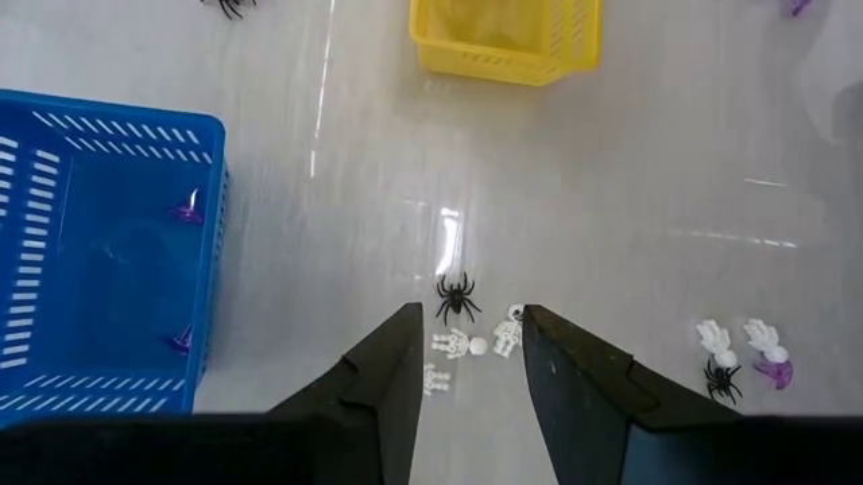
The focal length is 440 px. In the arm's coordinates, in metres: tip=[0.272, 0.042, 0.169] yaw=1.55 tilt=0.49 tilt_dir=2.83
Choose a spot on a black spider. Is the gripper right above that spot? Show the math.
Black spider: pixel (453, 295)
Spot straight below the gripper: (412, 309)
Gap right in the image ≈ 0.027 m
Gap up in the image ≈ 0.009 m
Image right, in the arm's axes = (cos(yaw), sin(yaw)) = (cos(1.55), sin(1.55)) = (0.021, 1.000)
Image up, in the arm's axes = (-sin(yaw), cos(yaw)) = (-1.000, 0.021)
Move = gap right * image right + gap up * image up = 0.027 * (0.021, 1.000) + 0.009 * (-1.000, 0.021) = (-0.008, 0.027) m
New position = tip + move = (0.272, 0.042) + (-0.008, 0.027) = (0.264, 0.069) m
Distance to move = sqrt((-0.008)^2 + 0.027^2) = 0.028 m
Lined up (within 0.02 m)? 0.028 >= 0.02, so no
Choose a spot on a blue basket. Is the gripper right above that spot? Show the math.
Blue basket: pixel (109, 263)
Spot straight below the gripper: (412, 309)
Gap right in the image ≈ -0.178 m
Gap up in the image ≈ 0.027 m
Image right, in the arm's axes = (cos(yaw), sin(yaw)) = (cos(1.55), sin(1.55)) = (0.021, 1.000)
Image up, in the arm's axes = (-sin(yaw), cos(yaw)) = (-1.000, 0.021)
Move = gap right * image right + gap up * image up = -0.178 * (0.021, 1.000) + 0.027 * (-1.000, 0.021) = (-0.031, -0.177) m
New position = tip + move = (0.272, 0.042) + (-0.031, -0.177) = (0.241, -0.135) m
Distance to move = sqrt((-0.031)^2 + (-0.177)^2) = 0.180 m
Lined up (within 0.02 m)? 0.180 >= 0.02, so no
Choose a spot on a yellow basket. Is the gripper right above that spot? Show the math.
Yellow basket: pixel (541, 38)
Spot straight below the gripper: (412, 309)
Gap right in the image ≈ 0.090 m
Gap up in the image ≈ 0.188 m
Image right, in the arm's axes = (cos(yaw), sin(yaw)) = (cos(1.55), sin(1.55)) = (0.021, 1.000)
Image up, in the arm's axes = (-sin(yaw), cos(yaw)) = (-1.000, 0.021)
Move = gap right * image right + gap up * image up = 0.090 * (0.021, 1.000) + 0.188 * (-1.000, 0.021) = (-0.186, 0.094) m
New position = tip + move = (0.272, 0.042) + (-0.186, 0.094) = (0.086, 0.136) m
Distance to move = sqrt((-0.186)^2 + 0.094^2) = 0.208 m
Lined up (within 0.02 m)? 0.208 >= 0.02, so no
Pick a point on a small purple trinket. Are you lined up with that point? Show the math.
Small purple trinket: pixel (184, 210)
Spot straight below the gripper: (412, 309)
Gap right in the image ≈ -0.138 m
Gap up in the image ≈ 0.059 m
Image right, in the arm's axes = (cos(yaw), sin(yaw)) = (cos(1.55), sin(1.55)) = (0.021, 1.000)
Image up, in the arm's axes = (-sin(yaw), cos(yaw)) = (-1.000, 0.021)
Move = gap right * image right + gap up * image up = -0.138 * (0.021, 1.000) + 0.059 * (-1.000, 0.021) = (-0.062, -0.137) m
New position = tip + move = (0.272, 0.042) + (-0.062, -0.137) = (0.210, -0.095) m
Distance to move = sqrt((-0.062)^2 + (-0.137)^2) = 0.150 m
Lined up (within 0.02 m)? 0.150 >= 0.02, so no
